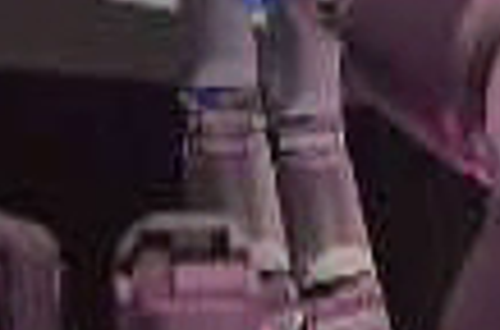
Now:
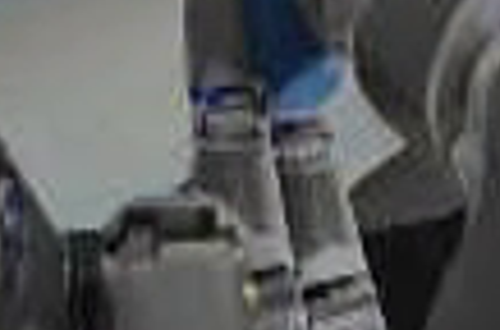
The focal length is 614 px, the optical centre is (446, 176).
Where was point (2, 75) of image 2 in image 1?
out of view
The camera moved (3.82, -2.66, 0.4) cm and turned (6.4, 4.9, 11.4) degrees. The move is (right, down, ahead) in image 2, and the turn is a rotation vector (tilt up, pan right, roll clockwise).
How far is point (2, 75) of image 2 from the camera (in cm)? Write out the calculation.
Same point in image 1: out of view, so can't triangulate
Estimated depth: about 13.9 cm
